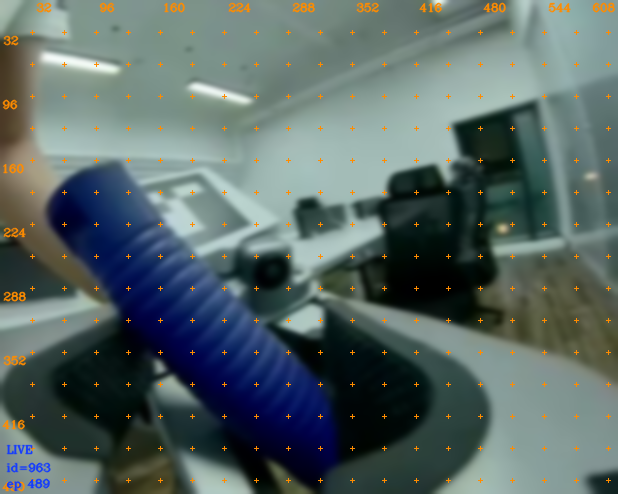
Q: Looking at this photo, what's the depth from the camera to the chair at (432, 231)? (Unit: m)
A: About 1.7 meters
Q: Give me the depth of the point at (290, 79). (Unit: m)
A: About 4.7 meters
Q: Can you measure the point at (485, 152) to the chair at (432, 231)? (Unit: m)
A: About 3.0 meters
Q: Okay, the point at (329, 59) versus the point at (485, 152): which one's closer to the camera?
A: The point at (485, 152)
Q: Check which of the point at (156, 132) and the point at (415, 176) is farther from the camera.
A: The point at (156, 132)
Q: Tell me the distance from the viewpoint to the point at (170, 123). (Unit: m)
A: About 4.1 meters
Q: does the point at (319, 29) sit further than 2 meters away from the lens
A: Yes
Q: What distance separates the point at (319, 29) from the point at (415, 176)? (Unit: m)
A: About 3.2 meters
